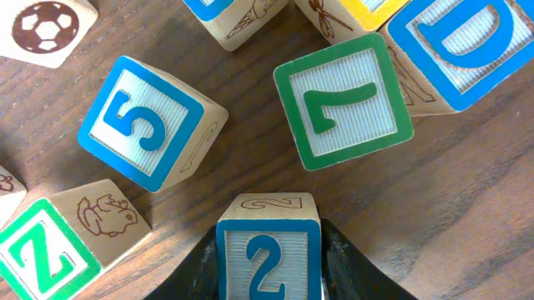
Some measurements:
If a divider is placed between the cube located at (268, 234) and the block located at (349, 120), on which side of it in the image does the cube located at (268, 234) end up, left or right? left
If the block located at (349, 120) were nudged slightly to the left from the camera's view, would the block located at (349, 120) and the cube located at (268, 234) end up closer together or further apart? closer together
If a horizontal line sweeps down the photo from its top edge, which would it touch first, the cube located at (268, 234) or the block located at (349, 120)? the block
